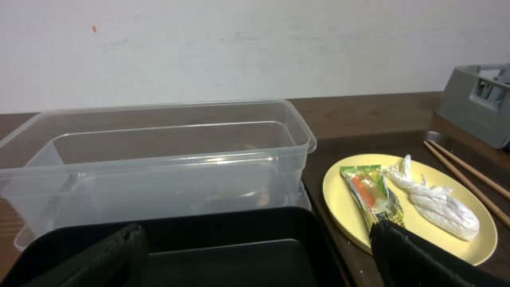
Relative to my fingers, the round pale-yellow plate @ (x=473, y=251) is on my right.
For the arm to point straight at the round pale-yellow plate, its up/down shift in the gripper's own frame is 5.6 in down.
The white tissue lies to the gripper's right.
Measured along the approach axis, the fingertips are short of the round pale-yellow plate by 4.6 in.
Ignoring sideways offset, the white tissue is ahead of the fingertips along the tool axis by 6.1 in.
